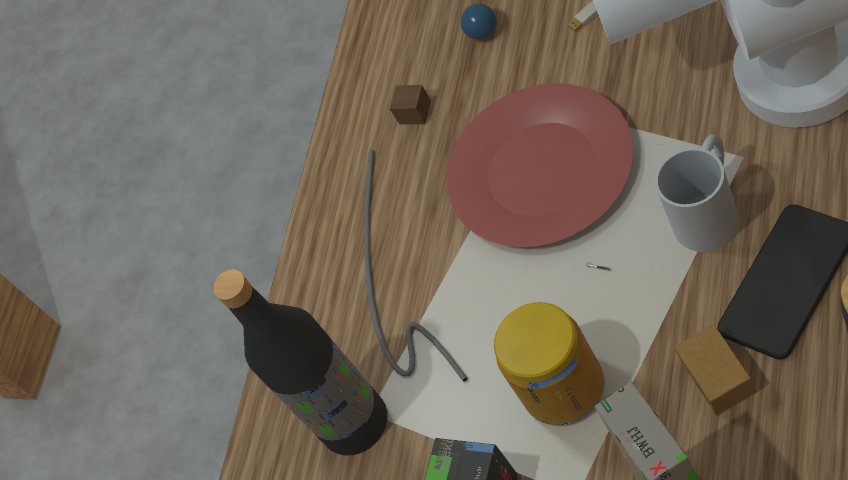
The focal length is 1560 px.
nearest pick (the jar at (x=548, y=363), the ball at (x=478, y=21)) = the jar
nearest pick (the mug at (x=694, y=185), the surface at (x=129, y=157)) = the mug at (x=694, y=185)
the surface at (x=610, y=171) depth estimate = 5 feet
